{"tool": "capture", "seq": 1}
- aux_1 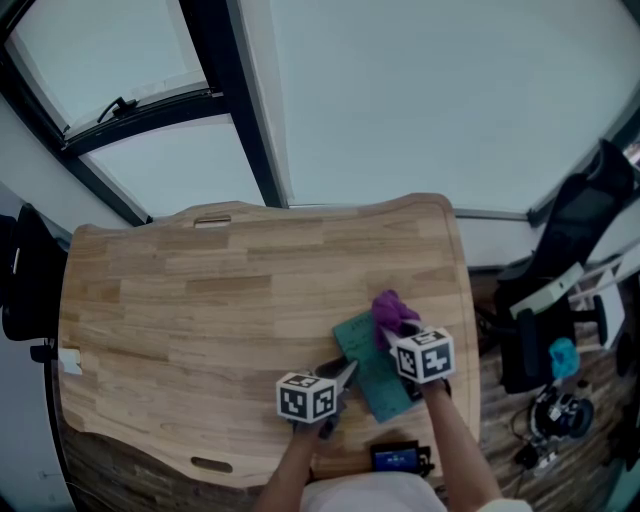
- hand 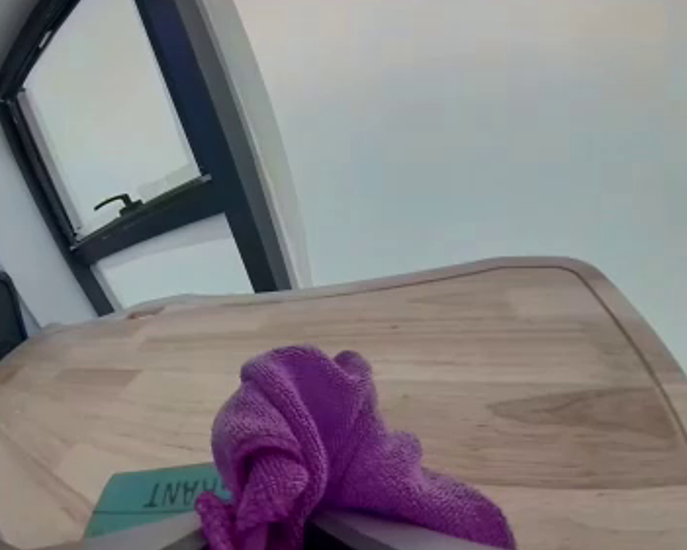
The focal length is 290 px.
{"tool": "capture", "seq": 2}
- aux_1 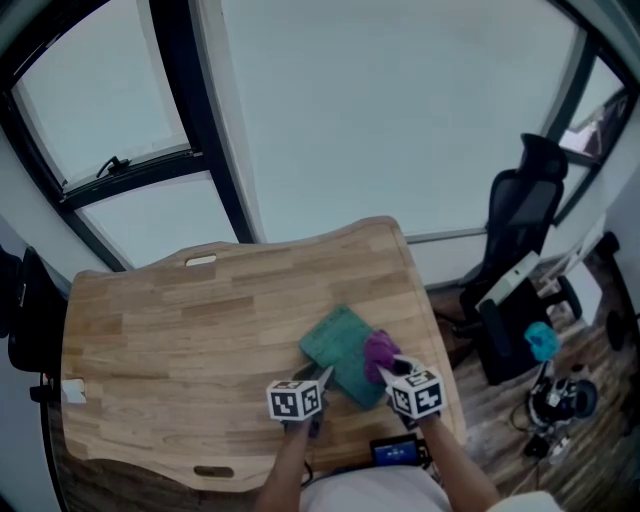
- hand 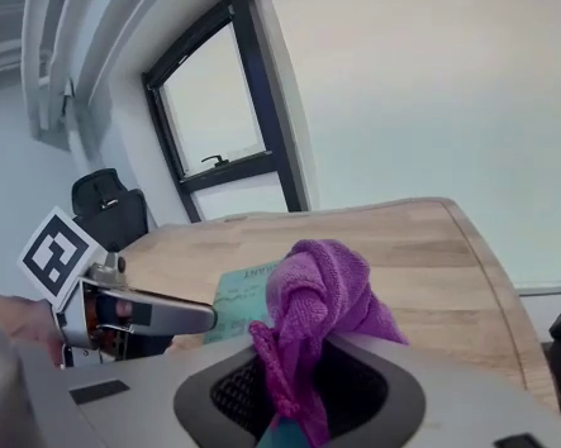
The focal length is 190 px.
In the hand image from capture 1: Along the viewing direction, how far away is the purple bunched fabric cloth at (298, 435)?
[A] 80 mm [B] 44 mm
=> [A]
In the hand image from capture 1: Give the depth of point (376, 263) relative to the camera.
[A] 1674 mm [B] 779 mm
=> [B]
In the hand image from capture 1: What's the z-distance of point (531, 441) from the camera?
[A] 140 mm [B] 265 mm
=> [A]
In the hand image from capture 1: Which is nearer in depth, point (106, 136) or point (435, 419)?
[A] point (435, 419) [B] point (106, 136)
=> [A]
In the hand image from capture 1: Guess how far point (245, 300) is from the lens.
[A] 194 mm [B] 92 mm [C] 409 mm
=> [C]
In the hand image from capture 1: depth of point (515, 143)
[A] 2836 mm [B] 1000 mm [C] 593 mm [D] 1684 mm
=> [C]
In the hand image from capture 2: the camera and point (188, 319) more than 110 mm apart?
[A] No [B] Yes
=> [B]
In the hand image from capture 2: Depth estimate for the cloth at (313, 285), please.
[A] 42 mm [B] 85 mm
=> [B]
